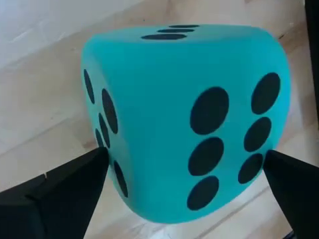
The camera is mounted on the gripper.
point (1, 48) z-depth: 12.1cm
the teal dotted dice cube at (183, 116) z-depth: 7.0cm
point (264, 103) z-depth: 8.5cm
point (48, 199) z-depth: 6.3cm
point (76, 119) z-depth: 14.5cm
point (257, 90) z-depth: 8.0cm
